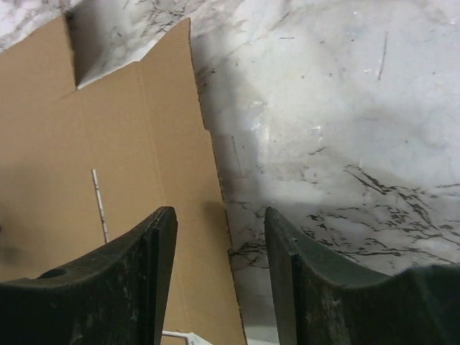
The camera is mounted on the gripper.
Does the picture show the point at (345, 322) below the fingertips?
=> yes
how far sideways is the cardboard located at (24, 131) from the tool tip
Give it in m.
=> left by 0.178 m
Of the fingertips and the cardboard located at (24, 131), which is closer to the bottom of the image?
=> the fingertips
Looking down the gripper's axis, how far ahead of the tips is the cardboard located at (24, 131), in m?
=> 0.125 m
